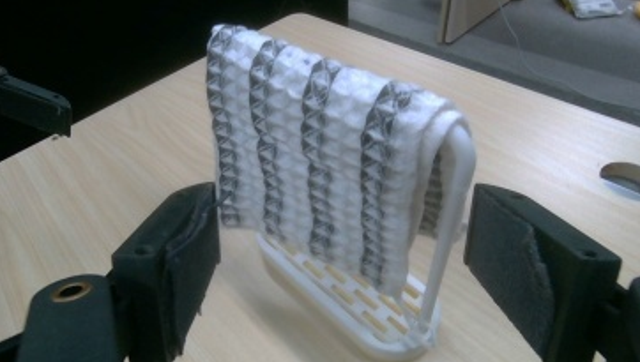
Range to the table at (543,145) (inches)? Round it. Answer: 16 in.
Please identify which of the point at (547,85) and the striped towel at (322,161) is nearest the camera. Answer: The striped towel at (322,161).
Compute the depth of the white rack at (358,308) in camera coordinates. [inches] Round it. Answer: 11 in.
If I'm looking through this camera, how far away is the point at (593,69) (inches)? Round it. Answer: 60 in.
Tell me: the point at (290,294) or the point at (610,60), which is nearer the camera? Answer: The point at (290,294).
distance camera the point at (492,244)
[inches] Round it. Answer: 4 in.
